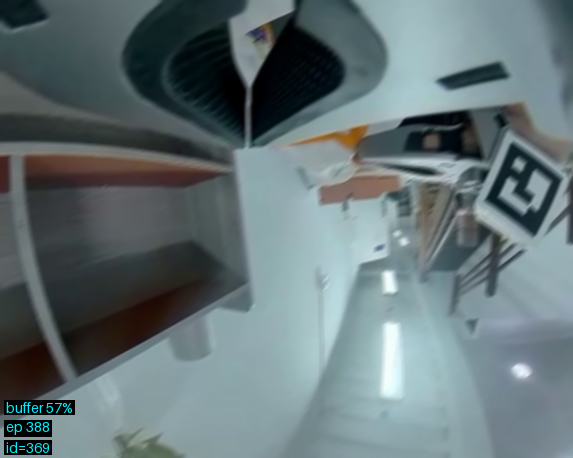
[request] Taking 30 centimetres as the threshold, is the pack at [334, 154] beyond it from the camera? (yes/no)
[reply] no
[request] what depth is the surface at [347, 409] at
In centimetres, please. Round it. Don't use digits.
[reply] one hundred fifty-four centimetres
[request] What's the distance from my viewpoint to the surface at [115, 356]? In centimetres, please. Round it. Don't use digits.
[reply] fifteen centimetres
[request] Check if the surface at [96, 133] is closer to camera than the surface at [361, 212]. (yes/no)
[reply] yes
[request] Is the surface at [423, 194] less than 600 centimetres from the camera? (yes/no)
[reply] yes
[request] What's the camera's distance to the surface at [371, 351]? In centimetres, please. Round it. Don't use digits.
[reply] two hundred twenty-eight centimetres
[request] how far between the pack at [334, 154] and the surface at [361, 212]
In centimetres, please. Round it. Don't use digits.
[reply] three hundred fifty-one centimetres
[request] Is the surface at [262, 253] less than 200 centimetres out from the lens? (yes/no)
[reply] yes
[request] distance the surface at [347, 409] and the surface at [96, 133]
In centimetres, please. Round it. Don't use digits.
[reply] two hundred thirty-five centimetres
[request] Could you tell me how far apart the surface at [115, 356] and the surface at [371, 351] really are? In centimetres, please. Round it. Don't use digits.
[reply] two hundred seventy-eight centimetres
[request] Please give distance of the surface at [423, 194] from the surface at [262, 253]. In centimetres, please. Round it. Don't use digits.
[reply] three hundred thirty-six centimetres
